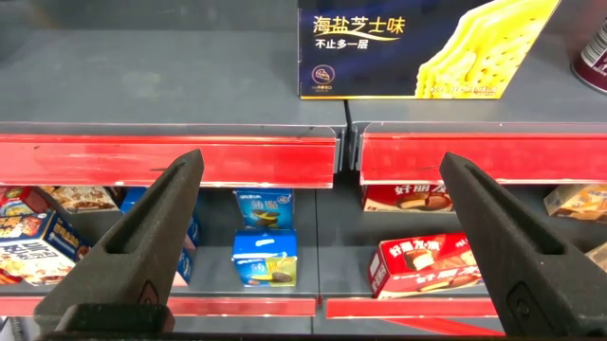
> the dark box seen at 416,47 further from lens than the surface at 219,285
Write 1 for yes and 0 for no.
0
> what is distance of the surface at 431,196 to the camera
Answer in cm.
60.6 centimetres.
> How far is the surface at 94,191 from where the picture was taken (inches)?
23.1 inches.
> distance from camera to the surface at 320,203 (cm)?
65.7 centimetres.
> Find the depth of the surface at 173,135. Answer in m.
0.234 metres.
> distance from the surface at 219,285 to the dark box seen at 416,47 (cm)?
49.2 centimetres.
